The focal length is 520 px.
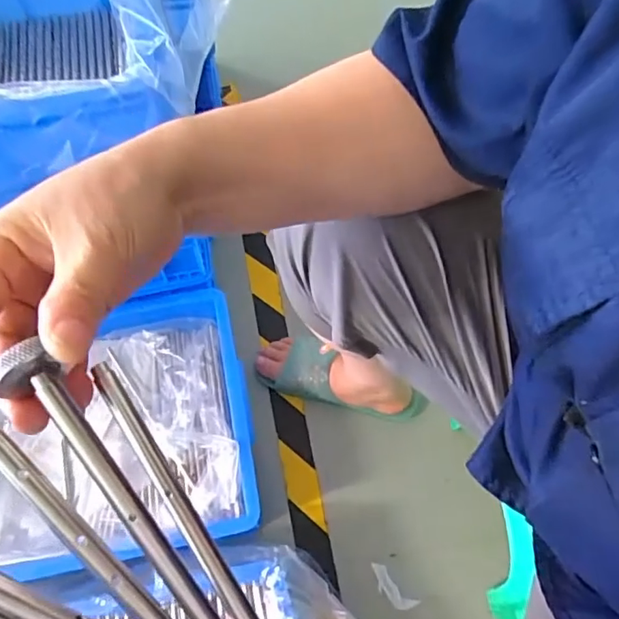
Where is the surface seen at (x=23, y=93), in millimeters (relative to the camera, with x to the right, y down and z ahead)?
(-236, -178, 413)

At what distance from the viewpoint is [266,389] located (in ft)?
2.405

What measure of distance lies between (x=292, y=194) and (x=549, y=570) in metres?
0.302

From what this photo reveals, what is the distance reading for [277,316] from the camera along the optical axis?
80.7 centimetres

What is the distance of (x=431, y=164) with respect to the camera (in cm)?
31.9

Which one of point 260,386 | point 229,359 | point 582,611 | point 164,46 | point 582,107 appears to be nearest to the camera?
point 582,107

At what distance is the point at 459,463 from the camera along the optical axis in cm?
67.1

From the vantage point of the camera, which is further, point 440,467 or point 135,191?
point 440,467

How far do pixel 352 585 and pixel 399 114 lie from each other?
550 mm

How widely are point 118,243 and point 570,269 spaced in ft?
0.592

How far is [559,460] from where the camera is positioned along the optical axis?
300mm

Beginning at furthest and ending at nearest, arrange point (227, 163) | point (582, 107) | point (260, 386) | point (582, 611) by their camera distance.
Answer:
point (260, 386) > point (582, 611) > point (227, 163) > point (582, 107)

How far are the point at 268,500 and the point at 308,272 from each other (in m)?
0.400

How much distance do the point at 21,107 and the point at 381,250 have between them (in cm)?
31.4

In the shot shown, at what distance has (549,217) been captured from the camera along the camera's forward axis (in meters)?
0.217

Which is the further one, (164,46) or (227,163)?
(164,46)

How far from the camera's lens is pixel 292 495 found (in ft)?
2.215

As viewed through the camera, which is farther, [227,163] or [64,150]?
[64,150]

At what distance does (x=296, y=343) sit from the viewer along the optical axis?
2.413 ft

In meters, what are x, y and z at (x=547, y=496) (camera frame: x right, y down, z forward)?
(0.136, 0.108, 0.305)

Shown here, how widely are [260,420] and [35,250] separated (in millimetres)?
552

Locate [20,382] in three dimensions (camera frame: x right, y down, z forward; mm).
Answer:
(-104, 26, 180)

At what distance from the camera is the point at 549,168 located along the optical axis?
216mm
